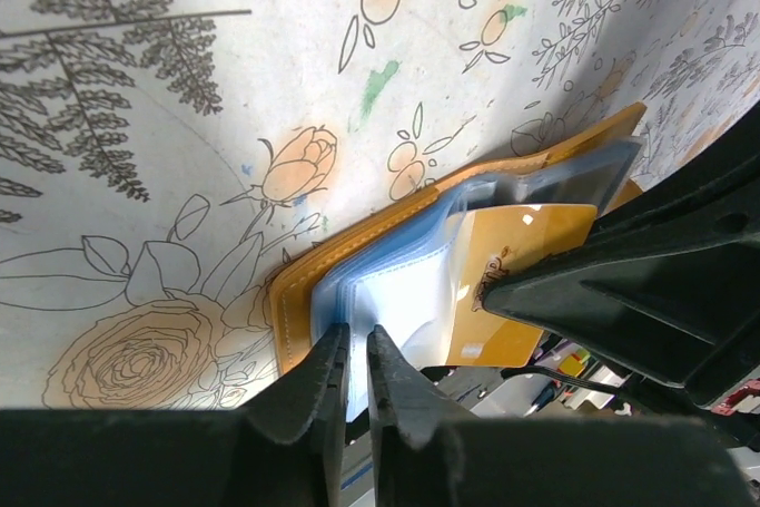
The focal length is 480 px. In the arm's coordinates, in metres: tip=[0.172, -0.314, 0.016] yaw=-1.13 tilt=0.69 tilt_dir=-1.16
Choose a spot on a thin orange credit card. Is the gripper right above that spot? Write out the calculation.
Thin orange credit card: pixel (542, 232)
Spot straight below the gripper: (354, 332)
Gap right in the picture ≈ 0.071 m
Gap up in the picture ≈ 0.010 m
Picture right, in the arm's axes = (cos(yaw), sin(yaw)) = (cos(-1.13), sin(-1.13)) = (0.427, -0.904)
Picture up, in the arm's axes = (-sin(yaw), cos(yaw)) = (0.904, 0.427)
Move = gap right × picture right + gap up × picture up = 0.071 × (0.427, -0.904) + 0.010 × (0.904, 0.427) = (0.039, -0.060) m
Target = tip + move = (0.172, -0.314) + (0.039, -0.060) = (0.211, -0.374) m
Distance to move = √(0.039² + (-0.060)²) = 0.072 m
Lined up (within 0.02 m)? 0.072 ≥ 0.02, so no
